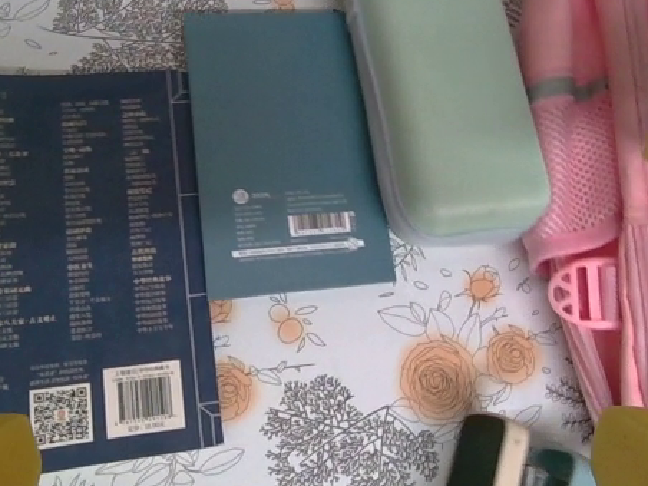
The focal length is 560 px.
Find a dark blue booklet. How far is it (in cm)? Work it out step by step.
Position in the image: (48, 258)
Edge pixels: (57, 471), (59, 75)
Size in the image = √((59 − 57)² + (471 − 75)²) = 396 px
Real size ≈ 18.4 cm
Distance = focal length × real size / size in the image = 560 × 18.4 / 396 = 26.0 cm
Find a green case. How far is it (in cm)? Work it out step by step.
Position in the image: (449, 75)
Edge pixels: (361, 91), (518, 61)
Size in the image = √((518 − 361)² + (91 − 61)²) = 160 px
Real size ≈ 7.7 cm
Distance = focal length × real size / size in the image = 560 × 7.7 / 160 = 26.9 cm
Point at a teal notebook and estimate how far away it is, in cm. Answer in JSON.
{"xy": [290, 151], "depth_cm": 28.0}
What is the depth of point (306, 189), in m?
0.278
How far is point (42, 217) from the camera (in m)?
0.256
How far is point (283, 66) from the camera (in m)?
0.290
